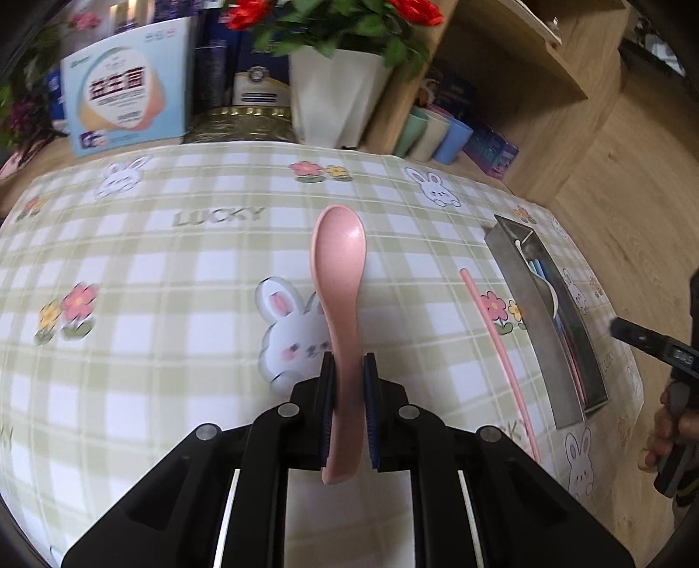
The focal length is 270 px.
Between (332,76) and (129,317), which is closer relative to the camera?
(129,317)

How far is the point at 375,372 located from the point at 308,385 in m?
0.028

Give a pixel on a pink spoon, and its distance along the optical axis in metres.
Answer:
(339, 271), 0.139 metres

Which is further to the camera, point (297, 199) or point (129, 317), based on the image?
point (297, 199)

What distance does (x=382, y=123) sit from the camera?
39.1 centimetres

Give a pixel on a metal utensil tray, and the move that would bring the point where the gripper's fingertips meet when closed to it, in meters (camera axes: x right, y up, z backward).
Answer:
(542, 323), offset (0.214, -0.001, -0.107)

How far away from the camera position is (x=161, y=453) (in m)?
0.114

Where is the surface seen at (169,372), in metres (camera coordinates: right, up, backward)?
(-0.120, -0.055, -0.146)

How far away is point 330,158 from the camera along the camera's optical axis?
0.357 m

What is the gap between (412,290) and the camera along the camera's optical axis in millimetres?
246

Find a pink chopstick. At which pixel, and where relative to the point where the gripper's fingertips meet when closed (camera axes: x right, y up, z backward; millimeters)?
[498,348], offset (149, -23, -102)

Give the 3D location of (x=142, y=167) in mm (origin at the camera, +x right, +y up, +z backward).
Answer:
(-277, 166, -254)

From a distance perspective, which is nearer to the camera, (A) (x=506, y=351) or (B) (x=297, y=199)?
(A) (x=506, y=351)

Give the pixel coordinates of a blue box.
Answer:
[124, 83]

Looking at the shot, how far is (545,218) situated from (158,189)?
768mm

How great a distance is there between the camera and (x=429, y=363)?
205mm

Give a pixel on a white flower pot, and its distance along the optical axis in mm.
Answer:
[336,96], 324 mm

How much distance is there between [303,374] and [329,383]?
83 mm

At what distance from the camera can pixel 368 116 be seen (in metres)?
0.380

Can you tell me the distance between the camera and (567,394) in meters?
0.189

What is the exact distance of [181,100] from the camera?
0.307 meters

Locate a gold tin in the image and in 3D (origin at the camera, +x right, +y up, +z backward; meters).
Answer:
(241, 123), at (-0.211, 0.330, -0.428)

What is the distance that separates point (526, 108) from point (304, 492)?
0.862 meters
